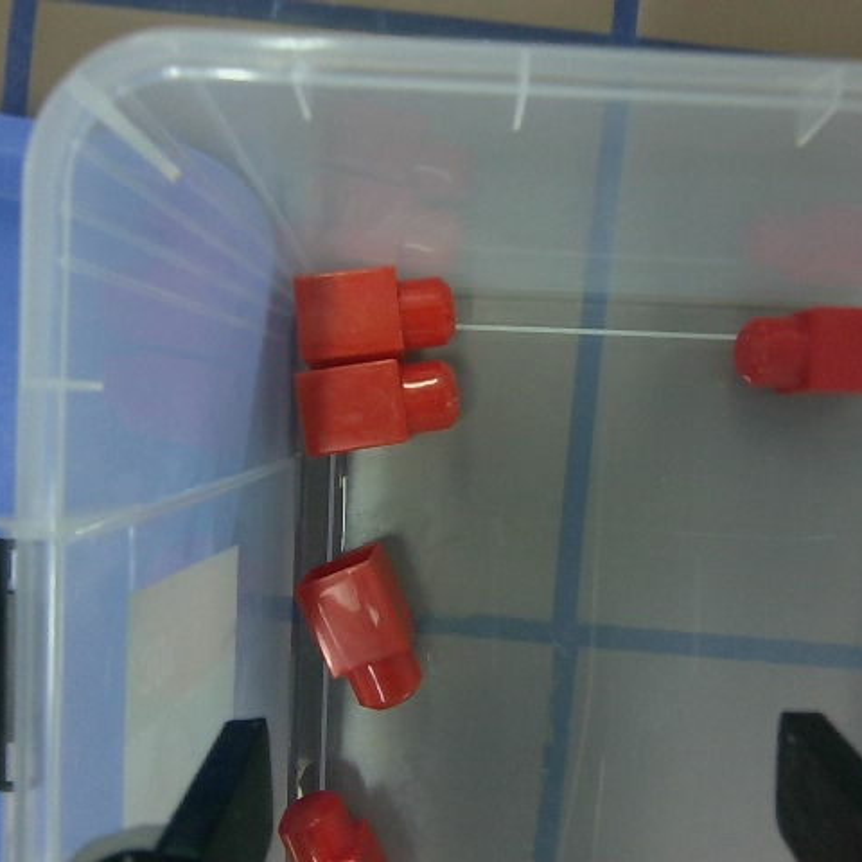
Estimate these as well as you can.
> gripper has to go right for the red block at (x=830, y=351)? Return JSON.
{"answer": true}
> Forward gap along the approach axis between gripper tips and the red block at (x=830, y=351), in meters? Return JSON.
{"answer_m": 0.151}
